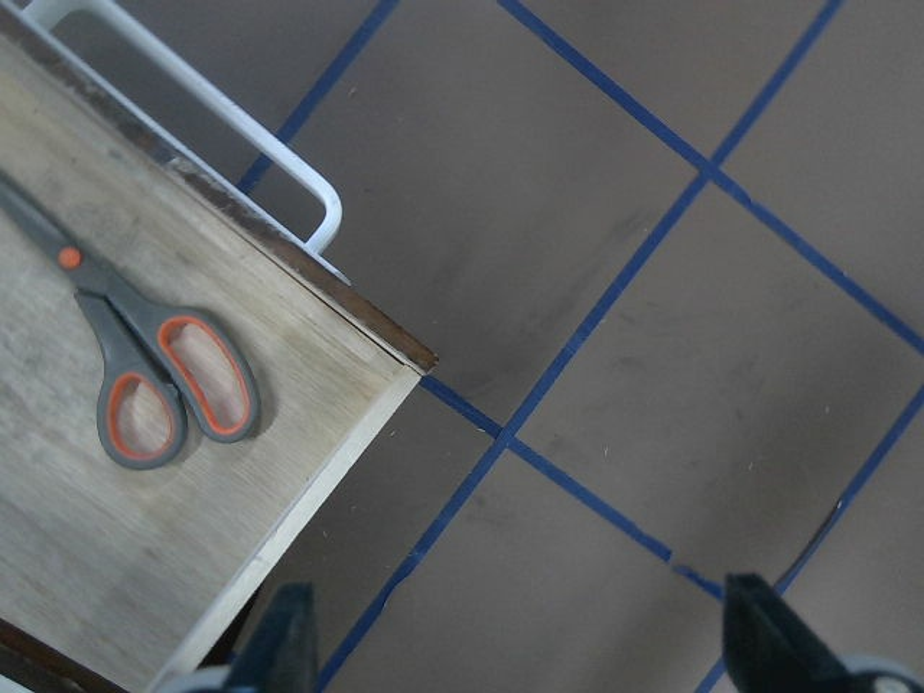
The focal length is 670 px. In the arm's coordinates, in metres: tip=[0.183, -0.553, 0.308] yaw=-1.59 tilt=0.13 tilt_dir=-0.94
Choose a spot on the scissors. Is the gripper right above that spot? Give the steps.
Scissors: at (165, 352)
Where the gripper would land: (440, 421)
Gap right in the image ~ -0.141 m
Gap up in the image ~ 0.055 m
Image right, in the arm's axes = (cos(yaw), sin(yaw)) = (cos(-1.59), sin(-1.59)) = (-0.019, -1.000)
Image up, in the arm's axes = (-sin(yaw), cos(yaw)) = (1.000, -0.019)
Move = gap right * image right + gap up * image up = -0.141 * (-0.019, -1.000) + 0.055 * (1.000, -0.019) = (0.058, 0.140) m
Target = tip + move = (0.183, -0.553) + (0.058, 0.140) = (0.241, -0.413) m
Distance to move = sqrt(0.058**2 + 0.140**2) = 0.152 m
Lined up (within 0.02 m)? 0.152 >= 0.02, so no
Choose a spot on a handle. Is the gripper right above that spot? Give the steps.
Handle: at (139, 407)
Where the gripper would land: (440, 421)
Gap right in the image ~ -0.158 m
Gap up in the image ~ 0.028 m
Image right, in the arm's axes = (cos(yaw), sin(yaw)) = (cos(-1.59), sin(-1.59)) = (-0.019, -1.000)
Image up, in the arm's axes = (-sin(yaw), cos(yaw)) = (1.000, -0.019)
Move = gap right * image right + gap up * image up = -0.158 * (-0.019, -1.000) + 0.028 * (1.000, -0.019) = (0.031, 0.157) m
Target = tip + move = (0.183, -0.553) + (0.031, 0.157) = (0.214, -0.396) m
Distance to move = sqrt(0.031**2 + 0.157**2) = 0.160 m
Lined up (within 0.02 m)? 0.160 >= 0.02, so no
